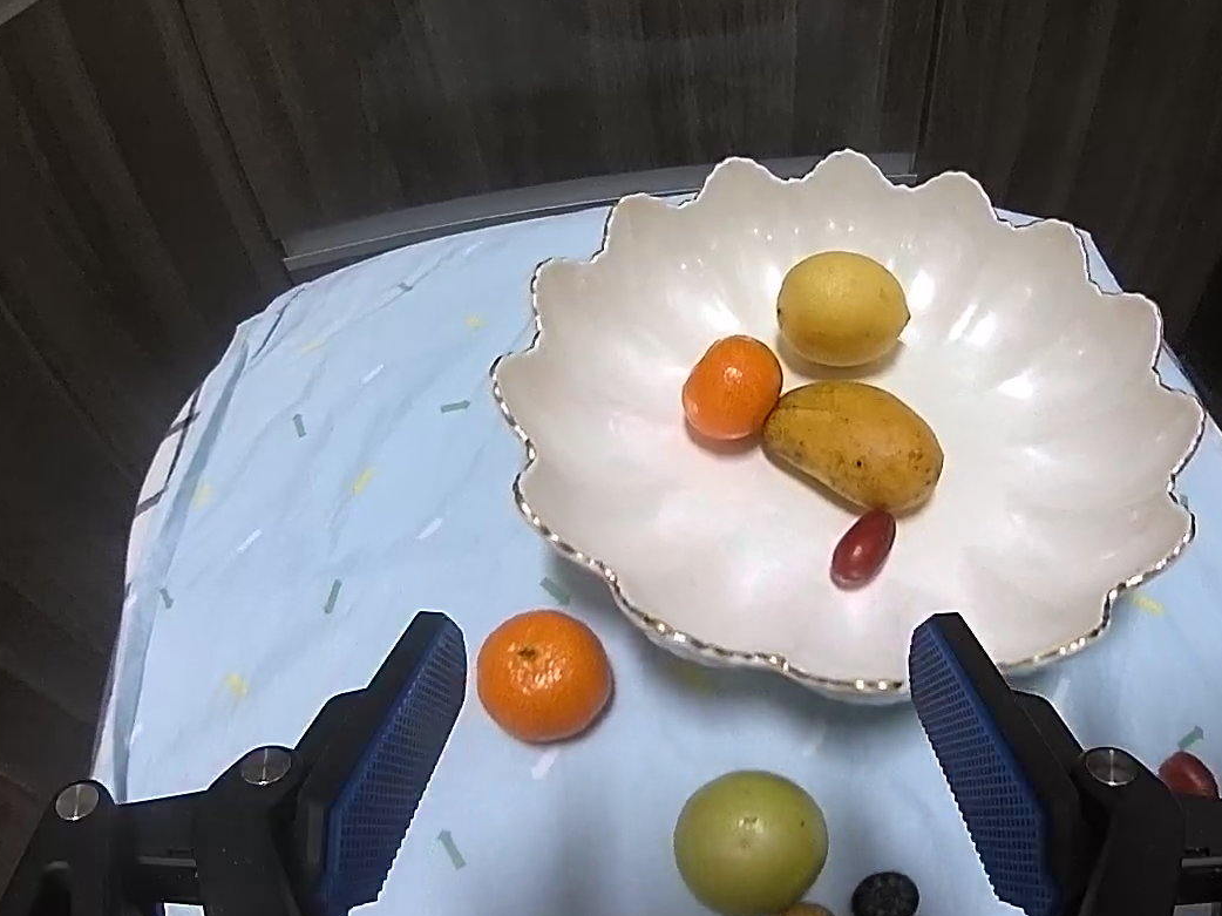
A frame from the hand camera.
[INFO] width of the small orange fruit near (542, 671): 4.6 centimetres.
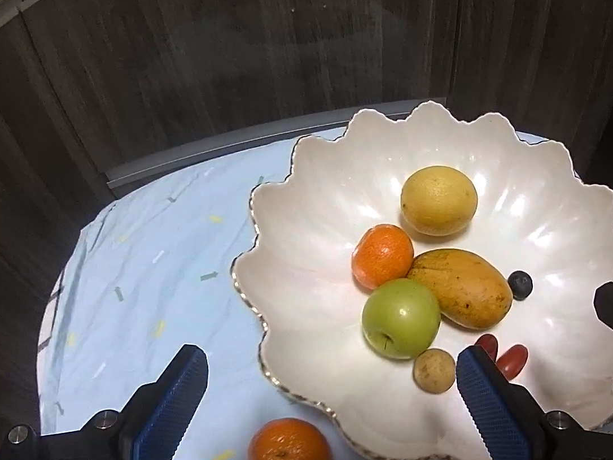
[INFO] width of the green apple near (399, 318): 4.6 centimetres.
